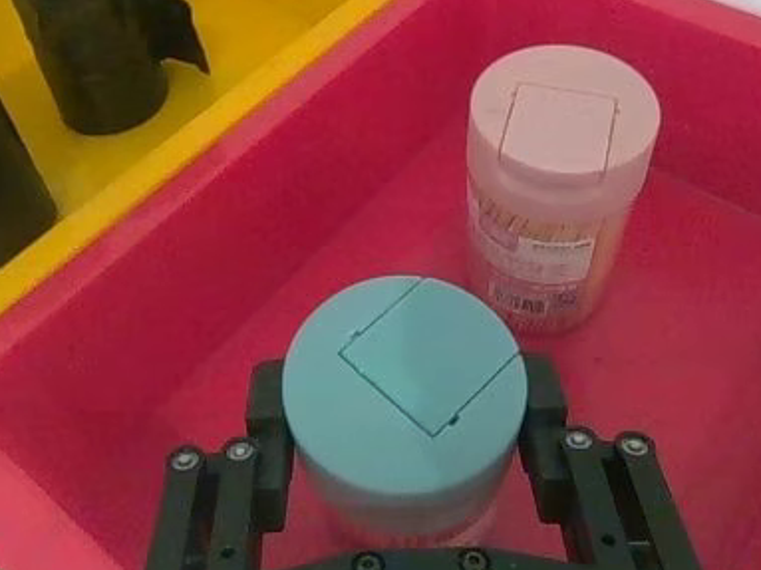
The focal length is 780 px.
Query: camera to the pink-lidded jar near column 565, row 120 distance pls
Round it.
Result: Its depth is about 20cm.
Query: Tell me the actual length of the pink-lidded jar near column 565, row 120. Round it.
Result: Approximately 9cm.
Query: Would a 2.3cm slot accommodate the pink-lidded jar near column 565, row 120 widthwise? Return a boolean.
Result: false
